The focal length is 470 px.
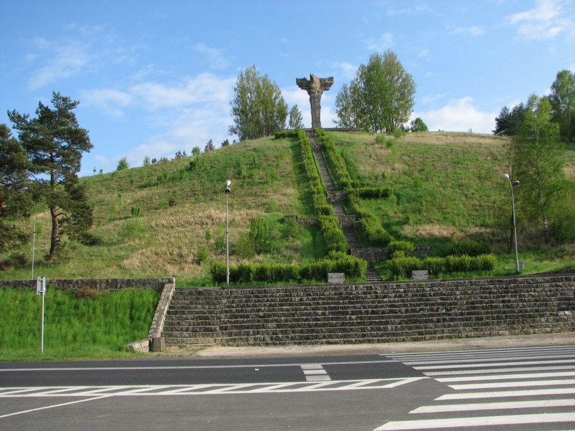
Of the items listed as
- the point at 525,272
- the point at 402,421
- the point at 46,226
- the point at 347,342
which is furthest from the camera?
the point at 46,226

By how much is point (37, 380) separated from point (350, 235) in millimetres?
23715

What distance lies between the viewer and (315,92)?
57.0 m

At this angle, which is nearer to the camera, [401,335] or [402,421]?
[402,421]

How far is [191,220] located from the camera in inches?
1378

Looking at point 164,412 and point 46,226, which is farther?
point 46,226

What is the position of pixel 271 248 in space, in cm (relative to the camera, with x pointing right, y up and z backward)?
(-100, -208, -2903)

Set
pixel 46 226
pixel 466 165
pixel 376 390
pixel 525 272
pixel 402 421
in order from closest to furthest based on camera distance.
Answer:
pixel 402 421
pixel 376 390
pixel 525 272
pixel 46 226
pixel 466 165

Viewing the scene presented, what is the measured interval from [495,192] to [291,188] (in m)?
17.1

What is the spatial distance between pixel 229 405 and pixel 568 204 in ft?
89.5

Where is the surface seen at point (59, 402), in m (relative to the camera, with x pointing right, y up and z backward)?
(-3.85, -3.15, -7.88)

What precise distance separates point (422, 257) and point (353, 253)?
4131mm

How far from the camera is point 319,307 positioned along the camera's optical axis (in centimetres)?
1856

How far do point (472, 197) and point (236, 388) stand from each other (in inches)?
1291

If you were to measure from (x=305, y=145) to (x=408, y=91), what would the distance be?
23.1 meters

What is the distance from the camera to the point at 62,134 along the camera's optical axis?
2697cm

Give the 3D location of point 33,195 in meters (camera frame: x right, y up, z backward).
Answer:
(-13.44, 1.08, -24.69)

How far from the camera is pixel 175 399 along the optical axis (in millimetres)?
7855

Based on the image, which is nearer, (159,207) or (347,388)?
(347,388)

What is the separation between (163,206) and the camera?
131 ft

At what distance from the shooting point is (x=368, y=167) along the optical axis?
46.3 meters

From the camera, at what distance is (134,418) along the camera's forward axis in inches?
266

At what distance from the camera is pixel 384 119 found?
67.9m
